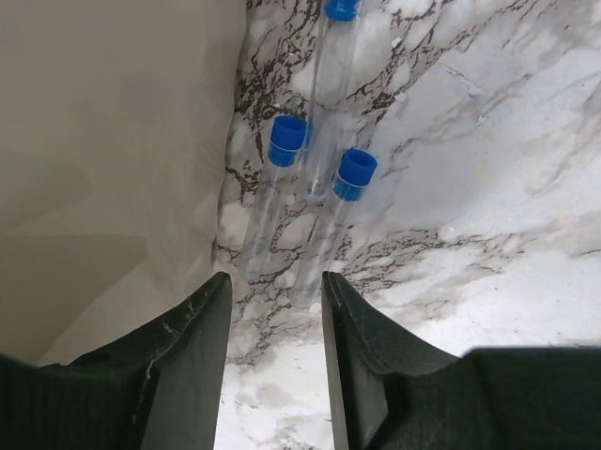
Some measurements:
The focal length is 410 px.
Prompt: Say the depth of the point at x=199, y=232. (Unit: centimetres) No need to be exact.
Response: ~18 cm

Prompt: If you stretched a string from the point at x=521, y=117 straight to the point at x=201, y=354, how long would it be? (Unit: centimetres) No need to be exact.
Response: ~12 cm

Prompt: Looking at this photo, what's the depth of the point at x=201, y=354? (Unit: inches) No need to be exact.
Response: ~4 in

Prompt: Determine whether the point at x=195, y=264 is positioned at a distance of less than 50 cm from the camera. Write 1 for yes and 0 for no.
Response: 1

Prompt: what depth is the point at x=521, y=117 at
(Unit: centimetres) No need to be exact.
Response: ~13 cm

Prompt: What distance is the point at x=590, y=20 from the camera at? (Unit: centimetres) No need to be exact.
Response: ~11 cm

